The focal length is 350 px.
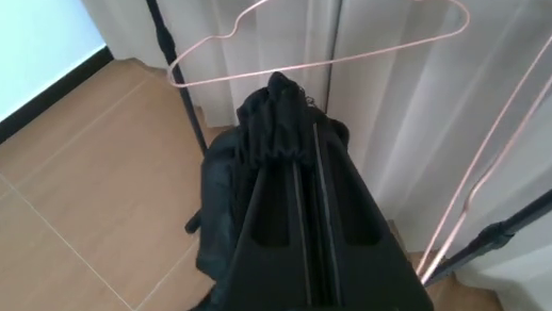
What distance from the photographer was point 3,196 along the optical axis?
1.527 m

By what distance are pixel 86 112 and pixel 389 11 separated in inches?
63.78

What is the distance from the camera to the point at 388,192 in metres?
1.120

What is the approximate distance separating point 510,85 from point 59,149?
70.30 inches

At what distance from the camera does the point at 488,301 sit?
1.257m

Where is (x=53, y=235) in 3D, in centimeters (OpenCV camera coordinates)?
(-91.1, 33.0, 142.6)

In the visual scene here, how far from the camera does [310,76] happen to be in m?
0.926

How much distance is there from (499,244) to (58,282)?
4.785 ft

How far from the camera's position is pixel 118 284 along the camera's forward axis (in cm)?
131.8

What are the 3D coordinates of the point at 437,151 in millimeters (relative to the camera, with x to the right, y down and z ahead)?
(428, -10, 925)

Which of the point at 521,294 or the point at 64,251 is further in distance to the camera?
the point at 64,251

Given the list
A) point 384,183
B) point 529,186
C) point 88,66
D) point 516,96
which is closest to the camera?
point 516,96

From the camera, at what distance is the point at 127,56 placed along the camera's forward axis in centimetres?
189.8

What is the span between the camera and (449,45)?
2.049ft

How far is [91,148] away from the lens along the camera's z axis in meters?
1.652

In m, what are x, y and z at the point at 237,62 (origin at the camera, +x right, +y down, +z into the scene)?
(-0.125, -0.300, 1.118)

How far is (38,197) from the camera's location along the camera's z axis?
1.518m

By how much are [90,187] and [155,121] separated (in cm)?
42.8

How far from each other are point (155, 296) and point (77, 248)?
1.287 ft

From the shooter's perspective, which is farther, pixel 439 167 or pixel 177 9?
pixel 177 9

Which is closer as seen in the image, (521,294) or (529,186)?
(529,186)

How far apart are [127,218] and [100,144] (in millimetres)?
436

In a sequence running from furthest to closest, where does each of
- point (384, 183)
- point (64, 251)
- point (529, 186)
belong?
1. point (64, 251)
2. point (384, 183)
3. point (529, 186)
